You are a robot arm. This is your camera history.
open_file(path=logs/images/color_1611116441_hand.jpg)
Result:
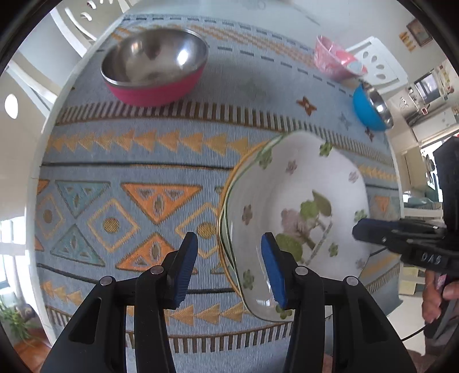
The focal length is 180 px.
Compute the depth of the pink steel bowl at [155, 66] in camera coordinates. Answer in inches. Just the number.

6.7

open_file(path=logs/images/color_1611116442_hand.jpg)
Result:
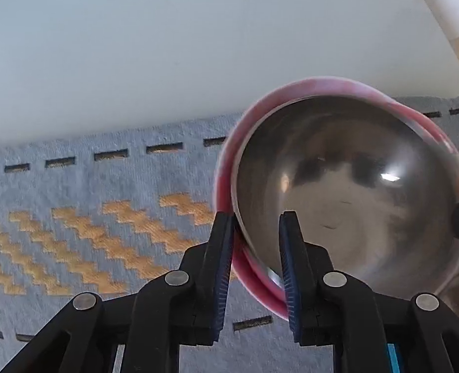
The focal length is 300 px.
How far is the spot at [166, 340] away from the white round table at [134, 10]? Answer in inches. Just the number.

9.9

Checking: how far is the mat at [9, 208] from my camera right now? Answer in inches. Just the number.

6.9

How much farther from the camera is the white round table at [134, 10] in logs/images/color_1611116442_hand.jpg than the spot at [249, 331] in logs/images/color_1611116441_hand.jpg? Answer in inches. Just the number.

2.5

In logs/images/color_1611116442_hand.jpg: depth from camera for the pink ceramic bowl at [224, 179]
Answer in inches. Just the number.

5.2

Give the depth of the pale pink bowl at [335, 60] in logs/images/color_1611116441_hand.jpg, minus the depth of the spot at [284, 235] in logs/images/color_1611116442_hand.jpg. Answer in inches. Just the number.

5.0

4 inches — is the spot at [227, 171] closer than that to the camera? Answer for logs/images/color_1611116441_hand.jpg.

nope

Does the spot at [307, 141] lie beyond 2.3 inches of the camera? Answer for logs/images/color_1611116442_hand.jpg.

yep

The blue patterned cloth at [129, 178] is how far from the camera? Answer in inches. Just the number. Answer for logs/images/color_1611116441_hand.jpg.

6.4

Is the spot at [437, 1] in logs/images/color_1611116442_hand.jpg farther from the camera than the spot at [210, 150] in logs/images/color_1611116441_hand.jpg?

yep

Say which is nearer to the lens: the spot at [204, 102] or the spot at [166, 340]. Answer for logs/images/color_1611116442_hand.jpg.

spot at [166, 340]

